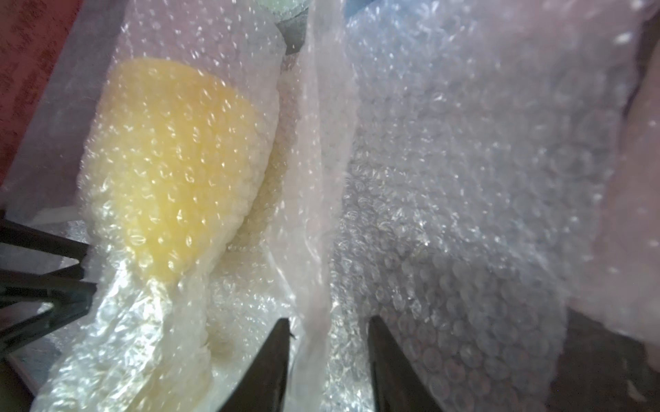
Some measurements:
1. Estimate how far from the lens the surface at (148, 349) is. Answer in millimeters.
115 millimeters
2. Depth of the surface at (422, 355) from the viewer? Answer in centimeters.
11.4 centimeters
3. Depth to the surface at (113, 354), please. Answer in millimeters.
114 millimeters
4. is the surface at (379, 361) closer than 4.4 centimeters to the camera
no
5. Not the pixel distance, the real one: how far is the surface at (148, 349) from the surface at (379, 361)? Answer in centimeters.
11.4 centimeters
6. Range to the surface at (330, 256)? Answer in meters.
0.146 meters
